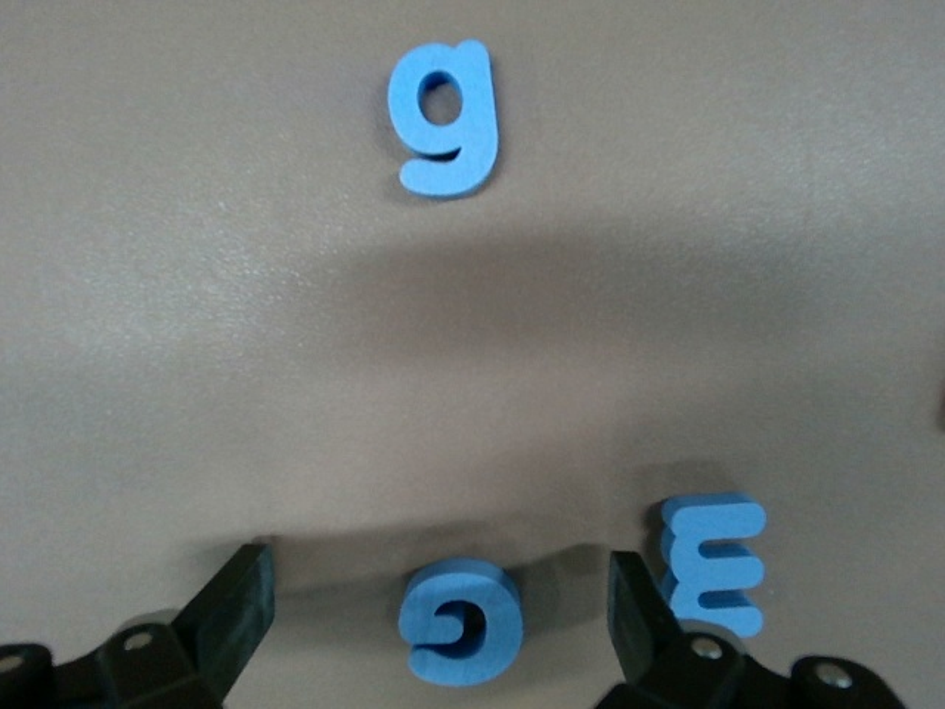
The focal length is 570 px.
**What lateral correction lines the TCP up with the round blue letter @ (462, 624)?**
0.3 in right.

